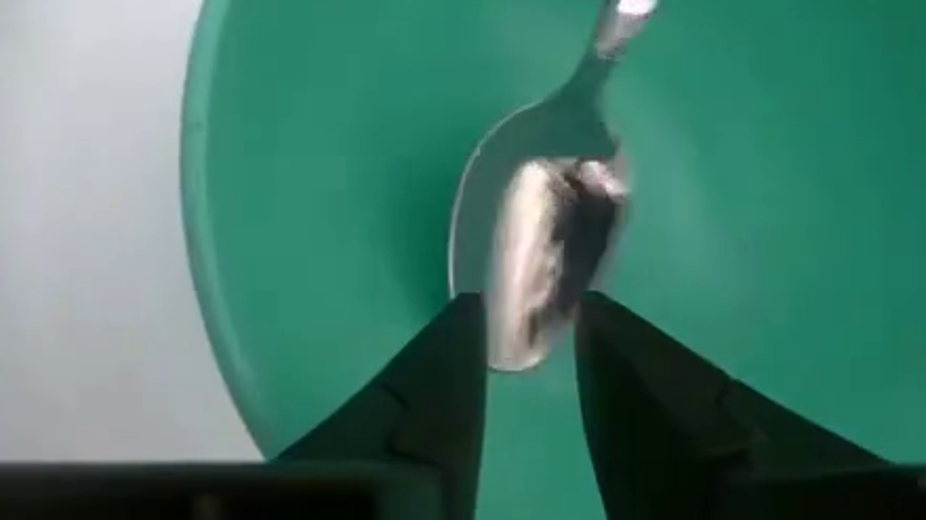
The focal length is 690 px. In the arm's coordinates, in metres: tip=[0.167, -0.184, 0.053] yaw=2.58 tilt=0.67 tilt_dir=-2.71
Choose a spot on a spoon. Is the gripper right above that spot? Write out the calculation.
Spoon: at (548, 241)
Spot straight below the gripper: (529, 318)
Offset right in the picture ≈ 0.001 m
Offset up in the picture ≈ 0.013 m
Picture right, in the arm's axes = (cos(yaw), sin(yaw)) = (cos(2.58), sin(2.58)) = (-0.846, 0.533)
Picture up, in the arm's axes = (-sin(yaw), cos(yaw)) = (-0.533, -0.846)
Move = offset right × picture right + offset up × picture up = 0.001 × (-0.846, 0.533) + 0.013 × (-0.533, -0.846) = (-0.008, -0.010) m
New position = tip + move = (0.167, -0.184) + (-0.008, -0.010) = (0.159, -0.194) m
Length of the move = √((-0.008)² + (-0.010)²) = 0.013 m
Lined up (within 0.02 m)? 0.013 < 0.02, so yes
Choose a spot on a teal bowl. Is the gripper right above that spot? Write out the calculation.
Teal bowl: at (333, 93)
Spot straight below the gripper: (529, 318)
Offset right in the picture ≈ -0.031 m
Offset up in the picture ≈ 0.040 m
Picture right, in the arm's axes = (cos(yaw), sin(yaw)) = (cos(2.58), sin(2.58)) = (-0.846, 0.533)
Picture up, in the arm's axes = (-sin(yaw), cos(yaw)) = (-0.533, -0.846)
Move = offset right × picture right + offset up × picture up = -0.031 × (-0.846, 0.533) + 0.040 × (-0.533, -0.846) = (0.005, -0.050) m
New position = tip + move = (0.167, -0.184) + (0.005, -0.050) = (0.172, -0.234) m
Length of the move = √(0.005² + (-0.050)²) = 0.050 m
Lined up (within 0.02 m)? 0.050 ≥ 0.02, so no
